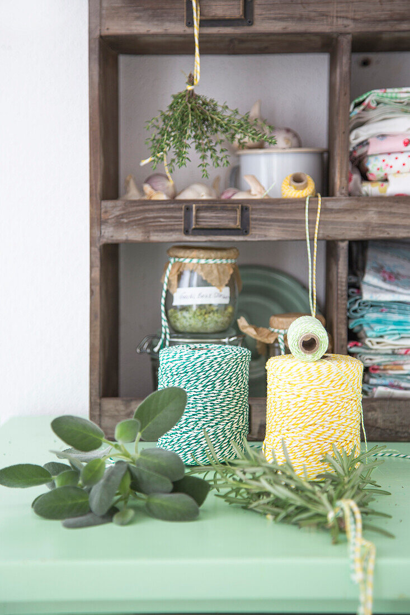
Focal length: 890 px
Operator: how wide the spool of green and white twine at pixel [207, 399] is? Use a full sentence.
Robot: The physical width of the spool of green and white twine at pixel [207, 399] comes out to 3.6 inches.
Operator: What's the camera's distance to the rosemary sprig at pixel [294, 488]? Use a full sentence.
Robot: The rosemary sprig at pixel [294, 488] appears at a camera distance of 31.5 inches.
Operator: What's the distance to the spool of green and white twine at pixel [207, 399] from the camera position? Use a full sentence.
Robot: The spool of green and white twine at pixel [207, 399] is at a depth of 36.2 inches.
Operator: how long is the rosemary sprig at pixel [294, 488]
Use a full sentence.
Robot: The physical length of the rosemary sprig at pixel [294, 488] comes to roughly 7.0 inches.
